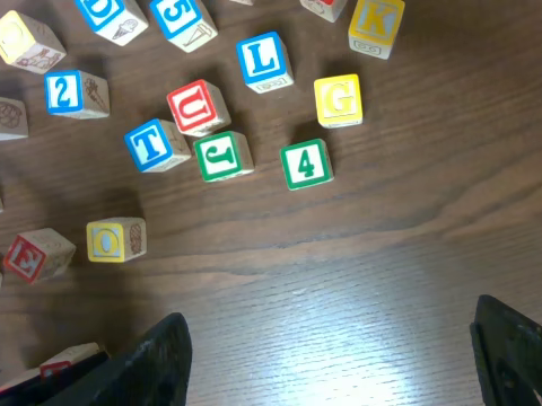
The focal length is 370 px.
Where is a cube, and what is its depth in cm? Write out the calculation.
Position in the image: (262, 50)
Edge pixels: (242, 69), (287, 57)
Span in pixels = √((287 − 242)² + (69 − 57)²) = 47 px
Actual span ≈ 3.2 cm
Distance from the camera = focal length × actual span / span in pixels = 370 × 3.2 / 47 = 25.2 cm
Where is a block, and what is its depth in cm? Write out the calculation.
Position in the image: (24, 40)
Edge pixels: (3, 60), (47, 26)
Span in pixels = √((47 − 3)² + (60 − 26)²) = 56 px
Actual span ≈ 4.2 cm
Distance from the camera = focal length × actual span / span in pixels = 370 × 4.2 / 56 = 27.8 cm
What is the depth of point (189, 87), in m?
0.257
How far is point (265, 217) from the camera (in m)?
0.290
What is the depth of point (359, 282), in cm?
28.6
